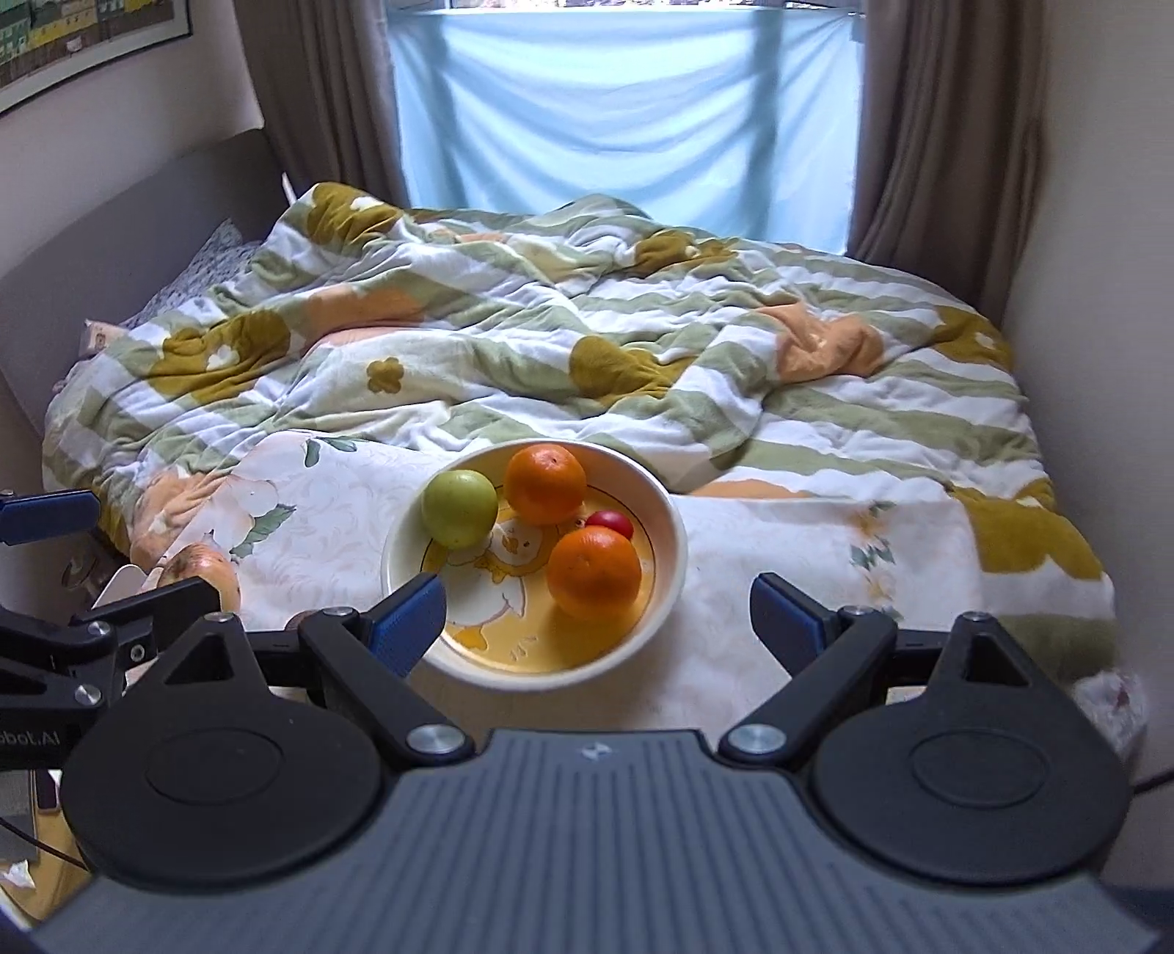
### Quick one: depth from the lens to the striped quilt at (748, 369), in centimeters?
It's 75.6cm away.

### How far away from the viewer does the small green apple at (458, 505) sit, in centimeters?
It's 35.3cm away.

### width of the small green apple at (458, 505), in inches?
It's about 2.0in across.

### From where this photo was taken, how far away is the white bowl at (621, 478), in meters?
Close to 0.396m.

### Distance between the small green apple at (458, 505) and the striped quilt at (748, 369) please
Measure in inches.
About 20.9in, straight-line.

